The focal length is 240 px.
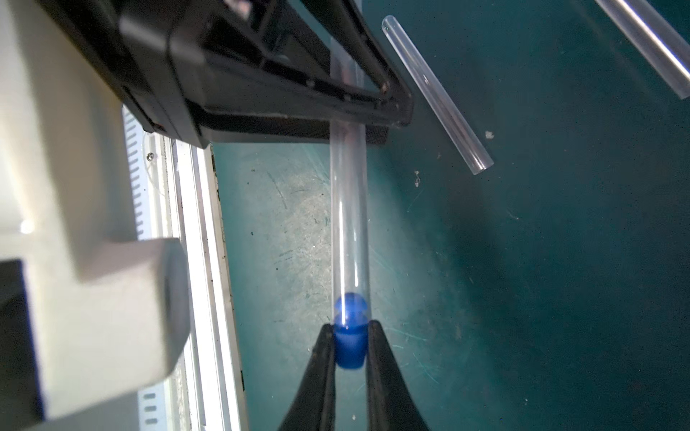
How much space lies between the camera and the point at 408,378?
0.596 ft

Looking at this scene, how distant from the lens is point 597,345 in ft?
0.50

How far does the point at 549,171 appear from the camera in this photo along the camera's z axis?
17.0cm

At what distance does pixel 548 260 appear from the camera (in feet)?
0.54

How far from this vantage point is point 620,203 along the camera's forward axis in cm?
15.6

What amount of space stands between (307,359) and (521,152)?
230 mm

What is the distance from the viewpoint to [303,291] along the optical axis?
0.709 feet

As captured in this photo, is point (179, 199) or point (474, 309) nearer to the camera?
point (474, 309)

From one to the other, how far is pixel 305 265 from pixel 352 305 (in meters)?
0.14

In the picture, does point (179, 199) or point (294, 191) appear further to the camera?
point (179, 199)

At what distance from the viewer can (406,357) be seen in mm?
184

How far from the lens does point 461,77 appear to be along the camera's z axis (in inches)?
7.73

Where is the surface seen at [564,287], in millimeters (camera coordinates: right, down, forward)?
(146, 53, 160)

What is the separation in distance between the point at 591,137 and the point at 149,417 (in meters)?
0.46

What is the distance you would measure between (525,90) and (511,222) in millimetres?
93

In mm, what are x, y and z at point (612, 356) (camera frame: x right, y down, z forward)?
(165, 90, 149)

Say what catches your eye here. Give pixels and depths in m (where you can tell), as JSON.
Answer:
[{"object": "spare clear tube", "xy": [436, 97]}, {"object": "small bright-blue plug-shaped stopper", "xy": [348, 347], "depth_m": 0.085}]

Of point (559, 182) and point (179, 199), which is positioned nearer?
point (559, 182)
